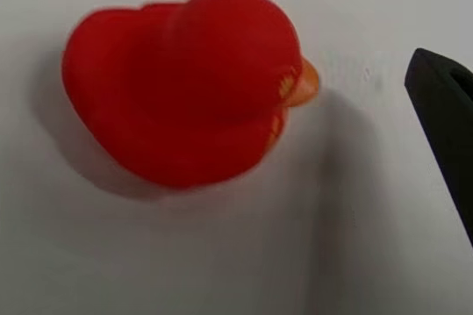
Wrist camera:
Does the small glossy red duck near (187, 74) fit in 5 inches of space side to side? yep
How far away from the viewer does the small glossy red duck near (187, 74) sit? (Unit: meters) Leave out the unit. 0.110
